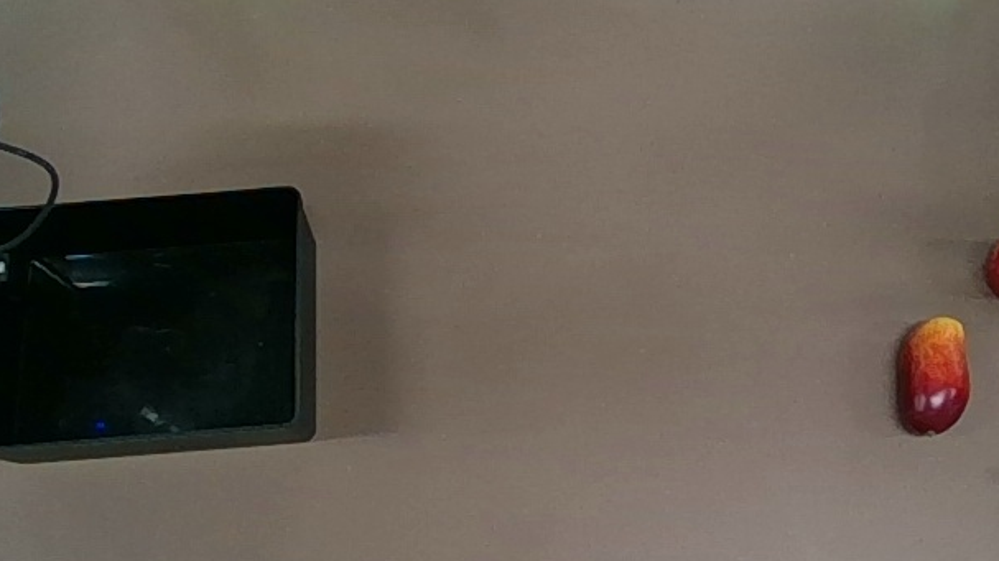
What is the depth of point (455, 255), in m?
1.139
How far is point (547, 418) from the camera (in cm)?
108.0
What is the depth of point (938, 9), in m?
1.232
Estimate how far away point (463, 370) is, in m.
1.098
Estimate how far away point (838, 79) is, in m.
1.205
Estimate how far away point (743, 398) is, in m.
1.088
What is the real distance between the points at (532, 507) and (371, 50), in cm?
55.2
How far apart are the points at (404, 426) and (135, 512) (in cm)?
27.2
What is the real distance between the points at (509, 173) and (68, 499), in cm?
55.6
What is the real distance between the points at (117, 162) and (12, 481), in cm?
35.6
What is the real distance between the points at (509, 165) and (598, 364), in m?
0.246
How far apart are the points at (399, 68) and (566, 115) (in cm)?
19.9
